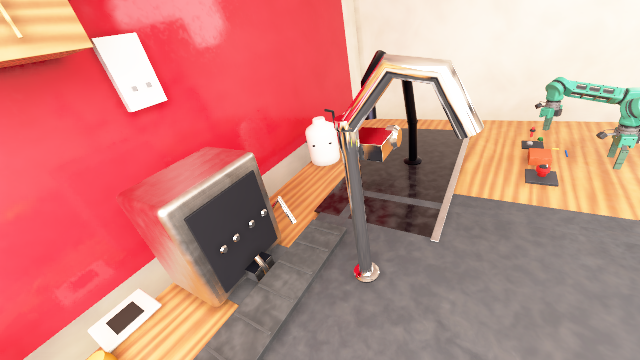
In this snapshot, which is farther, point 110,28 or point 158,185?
point 110,28

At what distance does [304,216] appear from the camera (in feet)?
4.433

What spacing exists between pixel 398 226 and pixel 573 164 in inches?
38.51

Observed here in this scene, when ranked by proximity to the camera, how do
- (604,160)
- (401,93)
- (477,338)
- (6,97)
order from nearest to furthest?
(477,338), (6,97), (604,160), (401,93)

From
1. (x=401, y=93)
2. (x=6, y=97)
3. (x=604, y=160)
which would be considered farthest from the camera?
(x=401, y=93)

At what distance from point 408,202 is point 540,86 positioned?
84.06 inches

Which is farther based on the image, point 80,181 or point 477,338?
point 80,181

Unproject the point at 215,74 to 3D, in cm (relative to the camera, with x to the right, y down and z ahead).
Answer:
(-55.4, -56.0, 140.7)

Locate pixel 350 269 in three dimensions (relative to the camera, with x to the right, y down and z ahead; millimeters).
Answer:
(114, 334, 990)

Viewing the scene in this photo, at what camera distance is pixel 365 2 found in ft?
8.999

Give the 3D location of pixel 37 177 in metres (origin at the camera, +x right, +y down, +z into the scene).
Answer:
(-0.958, -0.008, 0.899)

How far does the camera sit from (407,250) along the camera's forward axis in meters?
1.018

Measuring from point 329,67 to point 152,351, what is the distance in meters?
2.215

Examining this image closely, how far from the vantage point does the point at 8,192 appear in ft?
2.785

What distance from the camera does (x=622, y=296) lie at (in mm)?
742

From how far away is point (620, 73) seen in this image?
2088mm

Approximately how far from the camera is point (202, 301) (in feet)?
3.330

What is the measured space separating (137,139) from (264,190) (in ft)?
1.972

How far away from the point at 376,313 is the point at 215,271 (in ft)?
1.801

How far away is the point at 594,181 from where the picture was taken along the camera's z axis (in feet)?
3.890

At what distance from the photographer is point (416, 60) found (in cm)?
50.7

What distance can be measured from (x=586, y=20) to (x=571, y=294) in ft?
7.867

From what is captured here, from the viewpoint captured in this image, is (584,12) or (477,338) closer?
(477,338)
